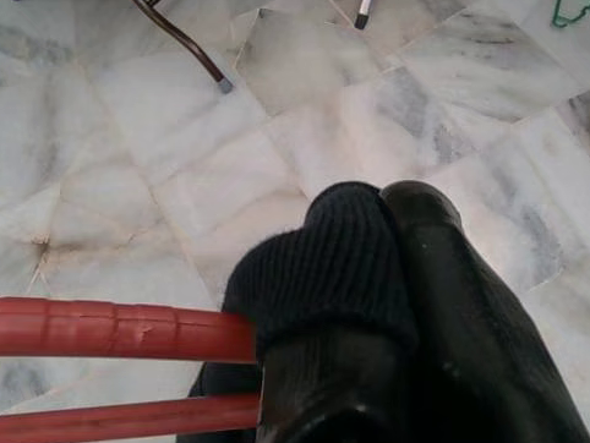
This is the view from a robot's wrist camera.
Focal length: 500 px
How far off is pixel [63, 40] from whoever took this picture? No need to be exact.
111 cm
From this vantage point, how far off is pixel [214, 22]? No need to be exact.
113 cm
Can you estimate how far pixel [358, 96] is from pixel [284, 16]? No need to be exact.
29 cm
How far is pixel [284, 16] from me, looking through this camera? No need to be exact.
114 cm
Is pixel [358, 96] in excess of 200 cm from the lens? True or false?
false
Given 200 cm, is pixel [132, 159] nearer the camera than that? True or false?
true
